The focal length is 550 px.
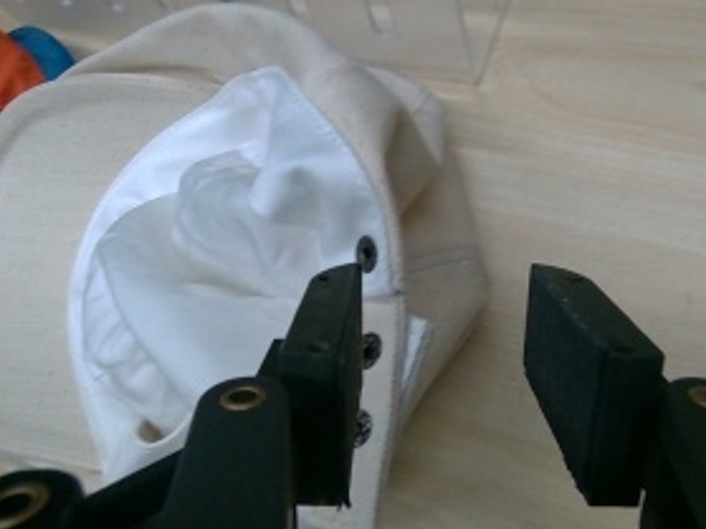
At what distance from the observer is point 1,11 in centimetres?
38.2

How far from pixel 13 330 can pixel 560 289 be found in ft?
0.771

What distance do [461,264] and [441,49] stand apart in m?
0.091

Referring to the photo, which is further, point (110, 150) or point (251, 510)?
point (110, 150)

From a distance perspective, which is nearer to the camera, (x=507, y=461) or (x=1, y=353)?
(x=507, y=461)

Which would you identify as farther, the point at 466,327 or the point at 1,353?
the point at 1,353

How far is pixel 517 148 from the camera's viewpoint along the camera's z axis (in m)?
0.225

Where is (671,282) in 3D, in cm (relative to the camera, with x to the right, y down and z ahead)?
(11.5, 0.6, 18.8)

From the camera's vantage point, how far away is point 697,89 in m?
0.207

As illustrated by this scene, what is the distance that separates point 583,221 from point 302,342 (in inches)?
6.44

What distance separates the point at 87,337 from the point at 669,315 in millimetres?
210

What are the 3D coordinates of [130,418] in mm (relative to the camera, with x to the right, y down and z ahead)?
(-79, 55, 201)

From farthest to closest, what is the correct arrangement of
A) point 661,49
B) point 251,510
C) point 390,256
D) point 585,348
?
point 661,49 > point 390,256 > point 585,348 > point 251,510

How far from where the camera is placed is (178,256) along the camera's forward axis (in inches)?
7.88

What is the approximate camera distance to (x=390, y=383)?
124 mm

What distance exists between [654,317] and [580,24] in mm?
132

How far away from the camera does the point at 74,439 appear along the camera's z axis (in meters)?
0.218

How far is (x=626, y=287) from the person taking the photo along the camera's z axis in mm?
193

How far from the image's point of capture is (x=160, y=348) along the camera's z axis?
7.24 inches

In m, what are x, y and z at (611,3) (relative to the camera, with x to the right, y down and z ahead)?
(0.112, -0.113, 0.231)

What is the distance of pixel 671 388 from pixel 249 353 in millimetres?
131

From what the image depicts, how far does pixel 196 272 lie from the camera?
0.197 meters

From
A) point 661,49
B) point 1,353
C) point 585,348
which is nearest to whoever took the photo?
point 585,348
